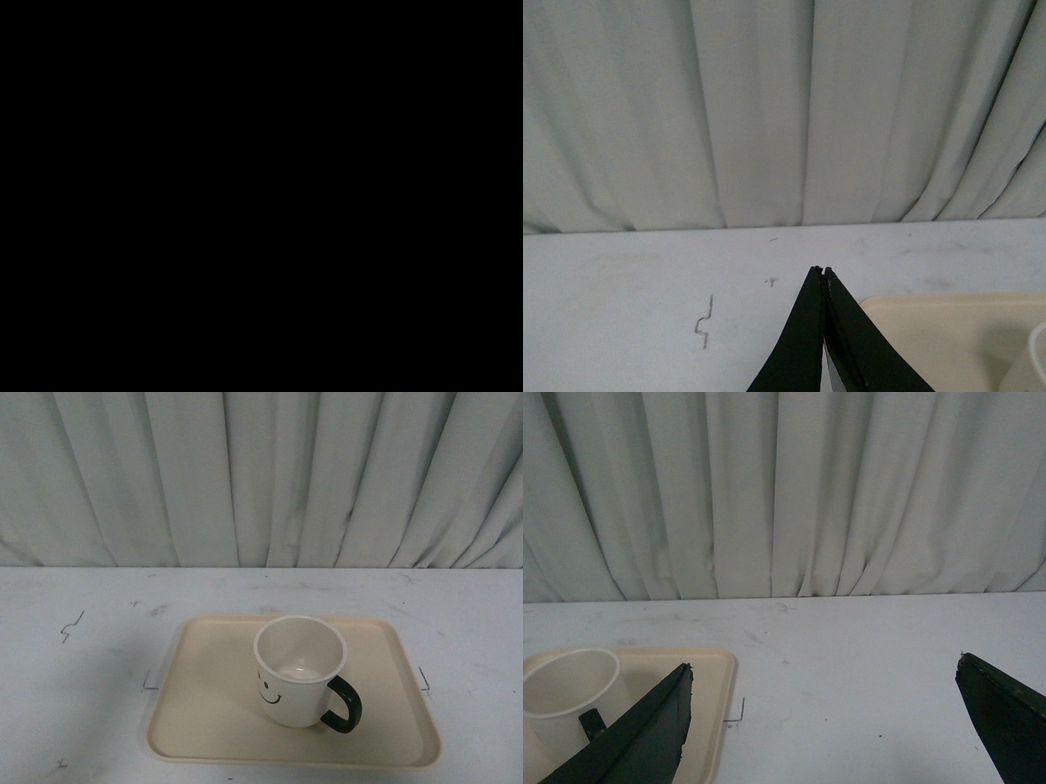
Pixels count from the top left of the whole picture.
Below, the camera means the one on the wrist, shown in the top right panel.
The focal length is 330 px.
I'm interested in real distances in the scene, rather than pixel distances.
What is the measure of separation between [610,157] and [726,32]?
214mm

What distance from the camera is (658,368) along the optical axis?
33.5 cm

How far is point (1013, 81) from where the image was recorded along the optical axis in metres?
0.357

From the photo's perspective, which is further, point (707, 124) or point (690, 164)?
point (690, 164)

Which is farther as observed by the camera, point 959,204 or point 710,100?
point 959,204

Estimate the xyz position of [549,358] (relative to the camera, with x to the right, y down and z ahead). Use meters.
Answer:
(-0.252, 0.169, 0.347)

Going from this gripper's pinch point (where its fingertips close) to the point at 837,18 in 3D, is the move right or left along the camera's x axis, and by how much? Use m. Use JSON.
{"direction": "right", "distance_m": 0.042}

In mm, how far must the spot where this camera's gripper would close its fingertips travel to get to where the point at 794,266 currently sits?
356

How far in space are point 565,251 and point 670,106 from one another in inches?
11.70

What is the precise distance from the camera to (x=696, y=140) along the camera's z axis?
15.74 inches

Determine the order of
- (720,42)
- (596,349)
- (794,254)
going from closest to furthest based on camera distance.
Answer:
(720,42) < (596,349) < (794,254)

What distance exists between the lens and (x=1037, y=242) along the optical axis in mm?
480

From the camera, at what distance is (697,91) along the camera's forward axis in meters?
0.363

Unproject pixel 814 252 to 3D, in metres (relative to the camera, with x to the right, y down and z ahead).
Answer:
(0.045, 0.075, 0.471)

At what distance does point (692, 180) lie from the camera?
44.0 cm

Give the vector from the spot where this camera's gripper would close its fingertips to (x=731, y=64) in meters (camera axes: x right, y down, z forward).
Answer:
(-0.063, -0.163, 0.235)

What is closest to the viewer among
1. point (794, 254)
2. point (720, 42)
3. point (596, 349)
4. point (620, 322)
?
point (720, 42)

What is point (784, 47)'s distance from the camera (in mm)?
330

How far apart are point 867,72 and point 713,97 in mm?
169

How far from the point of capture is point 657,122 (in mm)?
379

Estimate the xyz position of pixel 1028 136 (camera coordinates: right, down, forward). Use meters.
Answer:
(0.305, -0.080, 0.403)

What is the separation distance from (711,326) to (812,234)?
0.674 feet

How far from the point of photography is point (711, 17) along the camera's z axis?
0.308 m

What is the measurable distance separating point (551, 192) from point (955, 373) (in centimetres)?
53.8

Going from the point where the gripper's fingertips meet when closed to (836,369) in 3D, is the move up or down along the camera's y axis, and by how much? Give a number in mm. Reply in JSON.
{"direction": "down", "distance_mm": 19}

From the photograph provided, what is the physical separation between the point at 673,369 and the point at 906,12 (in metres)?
0.427

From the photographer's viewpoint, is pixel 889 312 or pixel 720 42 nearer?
pixel 720 42
